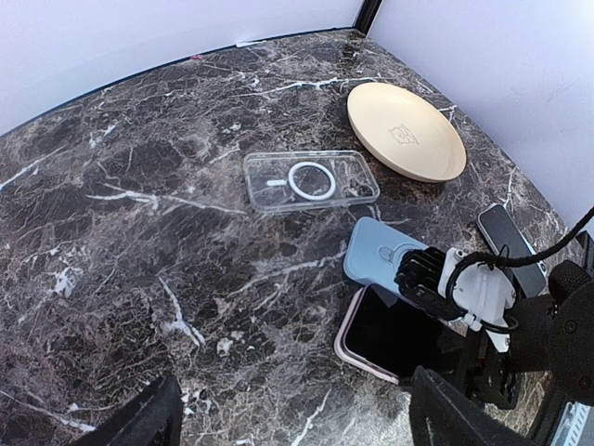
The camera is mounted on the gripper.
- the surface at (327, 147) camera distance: 40 centimetres.
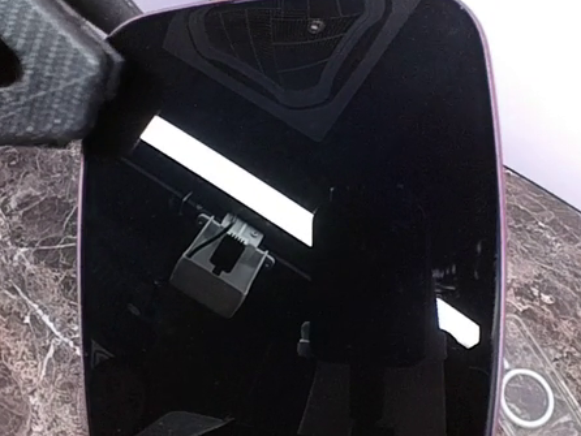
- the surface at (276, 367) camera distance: 7 centimetres.
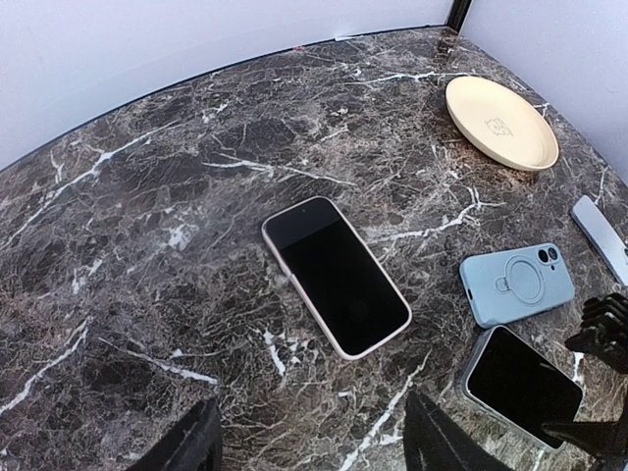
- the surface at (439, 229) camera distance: 34 centimetres.
